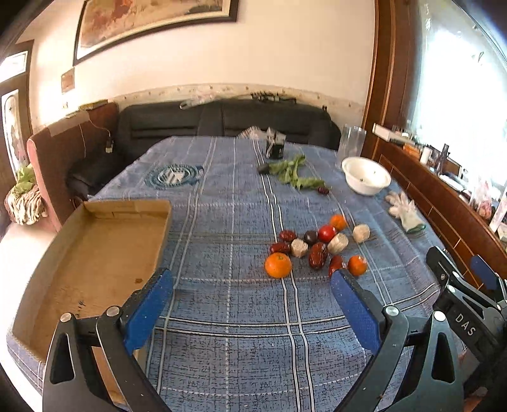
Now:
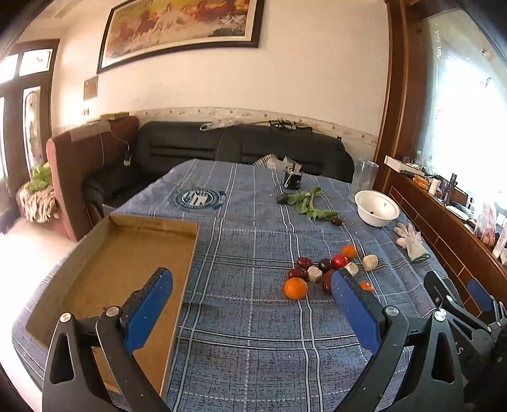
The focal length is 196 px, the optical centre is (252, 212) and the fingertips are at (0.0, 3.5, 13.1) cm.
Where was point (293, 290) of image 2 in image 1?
[275, 267]
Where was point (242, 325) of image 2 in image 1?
[220, 310]
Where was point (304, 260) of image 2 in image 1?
[287, 232]
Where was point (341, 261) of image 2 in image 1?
[329, 232]
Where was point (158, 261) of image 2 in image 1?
[131, 245]
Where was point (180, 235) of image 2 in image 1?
[153, 216]
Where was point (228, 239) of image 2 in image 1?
[204, 215]
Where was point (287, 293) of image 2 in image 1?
[269, 271]
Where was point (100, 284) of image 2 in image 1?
[77, 276]
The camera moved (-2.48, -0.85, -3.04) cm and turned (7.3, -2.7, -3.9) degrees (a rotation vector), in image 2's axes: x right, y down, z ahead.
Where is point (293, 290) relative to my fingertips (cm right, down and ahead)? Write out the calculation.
In image 1: (275, 267)
Lens distortion: too large to triangulate
Depth ≈ 26.4 cm
Right of the camera ≈ 6.0 cm
Down from the camera ≈ 11.2 cm
Offset = (right, down, depth) − fingertips = (6.0, 11.2, 26.4) − (0.0, 3.5, 13.1) = (6.0, 7.7, 13.3) cm
Would closing now pinch that exact spot? no
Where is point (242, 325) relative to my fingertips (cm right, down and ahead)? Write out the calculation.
In image 1: (220, 310)
Lens distortion: too large to triangulate
Depth ≈ 22.8 cm
Right of the camera ≈ -1.3 cm
Down from the camera ≈ 14.8 cm
Offset = (right, down, depth) − fingertips = (-1.3, 14.8, 22.8) − (0.0, 3.5, 13.1) = (-1.3, 11.3, 9.7) cm
Would closing now pinch that exact spot? no
